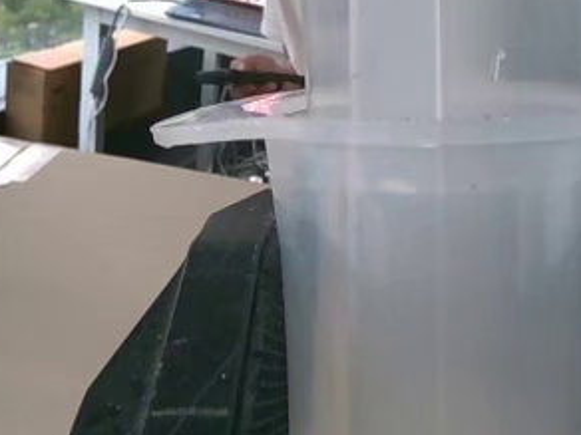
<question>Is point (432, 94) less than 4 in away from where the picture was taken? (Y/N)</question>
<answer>Y</answer>
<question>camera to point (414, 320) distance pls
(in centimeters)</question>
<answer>Somewhere near 7.5 cm.</answer>
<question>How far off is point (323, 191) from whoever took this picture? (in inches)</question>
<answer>Maybe 3.0 in.</answer>
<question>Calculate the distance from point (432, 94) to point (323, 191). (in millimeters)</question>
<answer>Straight line: 14 mm.</answer>
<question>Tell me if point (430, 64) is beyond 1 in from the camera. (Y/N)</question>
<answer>Y</answer>
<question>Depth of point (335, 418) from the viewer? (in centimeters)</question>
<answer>Around 8.1 cm.</answer>
